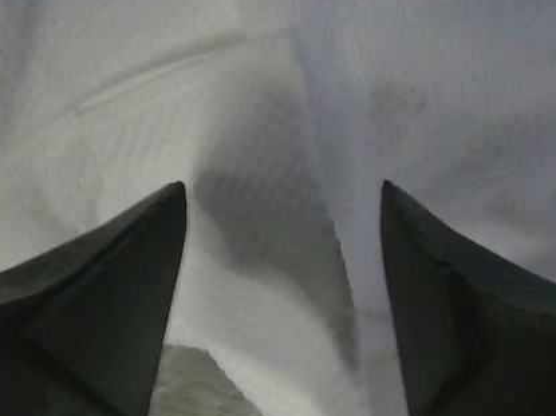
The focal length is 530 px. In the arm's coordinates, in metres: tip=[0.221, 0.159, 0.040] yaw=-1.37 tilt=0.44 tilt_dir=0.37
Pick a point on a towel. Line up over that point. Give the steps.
Towel: at (282, 14)
Going straight down, the gripper lands at: (286, 174)
Gap right in the picture ≈ -0.003 m
Gap up in the picture ≈ 0.045 m
Picture right, in the arm's axes = (cos(yaw), sin(yaw)) = (cos(-1.37), sin(-1.37)) = (0.199, -0.980)
Picture up, in the arm's axes = (-sin(yaw), cos(yaw)) = (0.980, 0.199)
Move = gap right * picture right + gap up * picture up = -0.003 * (0.199, -0.980) + 0.045 * (0.980, 0.199) = (0.044, 0.012) m
Goal = tip + move = (0.221, 0.159) + (0.044, 0.012) = (0.265, 0.171) m
Length of the move = sqrt(0.044^2 + 0.012^2) = 0.046 m
Lined up to begin with (within 0.02 m)? 0.046 >= 0.02, so no
